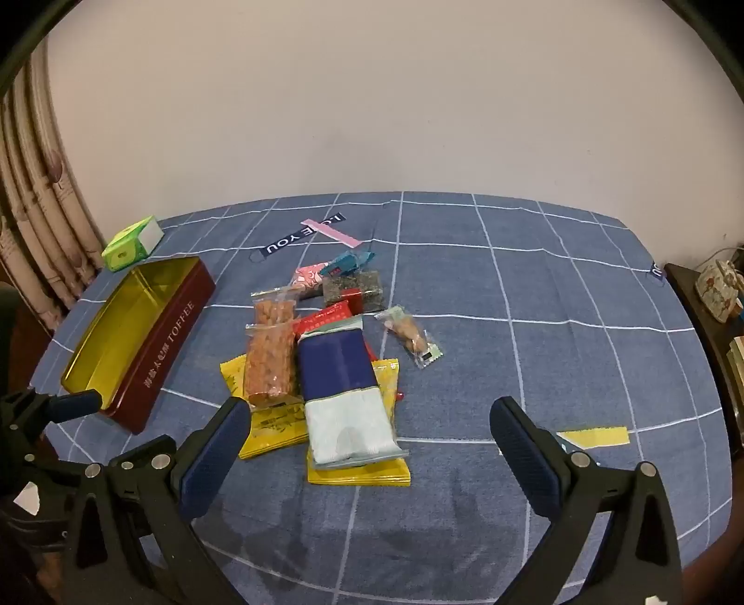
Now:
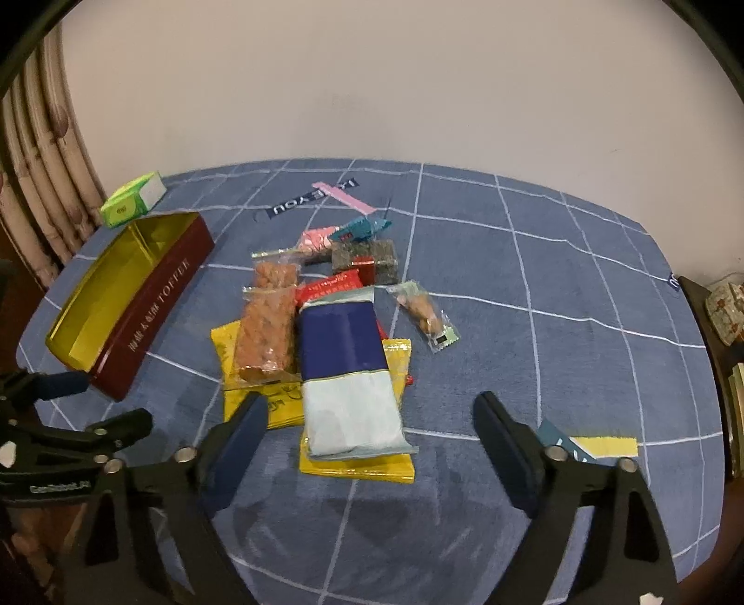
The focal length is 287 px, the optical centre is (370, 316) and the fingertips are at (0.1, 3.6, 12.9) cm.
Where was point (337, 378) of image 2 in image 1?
[333, 397]
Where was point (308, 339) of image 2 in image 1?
[307, 365]
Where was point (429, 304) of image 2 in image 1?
[414, 326]
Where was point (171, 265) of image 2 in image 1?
[177, 307]
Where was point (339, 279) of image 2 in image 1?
[331, 311]
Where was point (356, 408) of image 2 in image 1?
[351, 422]
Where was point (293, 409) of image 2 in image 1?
[298, 429]
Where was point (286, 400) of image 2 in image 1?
[292, 421]
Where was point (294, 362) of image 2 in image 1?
[297, 387]
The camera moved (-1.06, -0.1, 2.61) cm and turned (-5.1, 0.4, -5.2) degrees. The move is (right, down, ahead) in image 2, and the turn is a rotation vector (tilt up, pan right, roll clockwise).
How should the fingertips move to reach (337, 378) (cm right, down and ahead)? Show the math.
Match in image 1: (333, 397)
Lens distortion: too large to triangulate
Depth ≈ 16.7 cm
Right of the camera = (x - centre x) * depth / focal length = (337 - 370) * 16.7 / 287 = -1.9 cm
Down from the camera = (y - centre y) * depth / focal length = (378 - 316) * 16.7 / 287 = 3.6 cm
Offset = (right, down, depth) - fingertips = (-1.9, 3.6, 16.7) - (0.1, 3.6, 12.9) = (-2.0, 0.0, 3.8) cm
Between the fingers? no
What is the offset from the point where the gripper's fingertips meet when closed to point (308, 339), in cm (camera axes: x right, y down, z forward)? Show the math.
Match in image 1: (307, 365)
Lens distortion: small
Without the rotation = (307, 365) rotated by (5.1, -0.4, 5.2) degrees = (303, 333)
Disparity in y = 333 - 339 = -6 px, too small to triangulate
Depth ≈ 18.7 cm
Right of the camera = (x - centre x) * depth / focal length = (308 - 370) * 18.7 / 287 = -4.0 cm
Down from the camera = (y - centre y) * depth / focal length = (339 - 316) * 18.7 / 287 = 1.5 cm
Offset = (right, down, depth) - fingertips = (-4.0, 1.5, 18.7) - (0.1, 3.6, 12.9) = (-4.1, -2.1, 5.8) cm
Between the fingers? no
